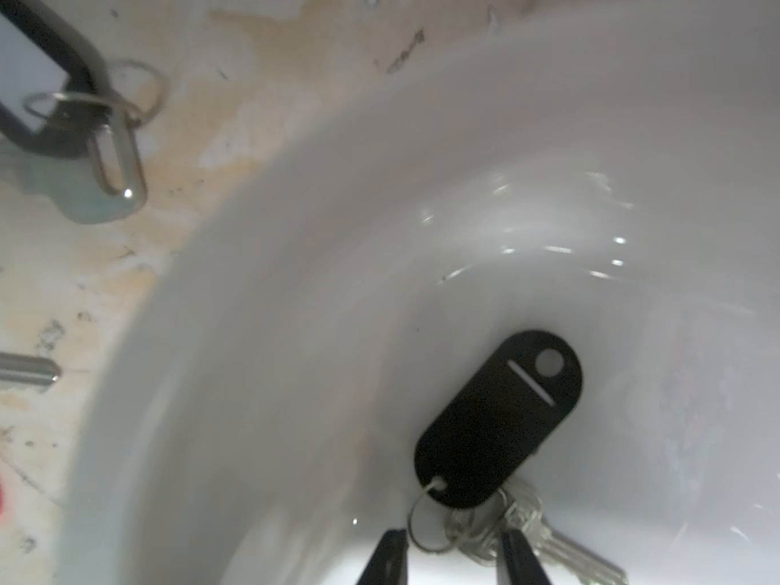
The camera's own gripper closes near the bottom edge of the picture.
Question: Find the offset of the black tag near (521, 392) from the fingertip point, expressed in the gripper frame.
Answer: Your fingertips get to the black tag near (521, 392) if you move the hand 21 mm to the right, 34 mm up and 17 mm forward.

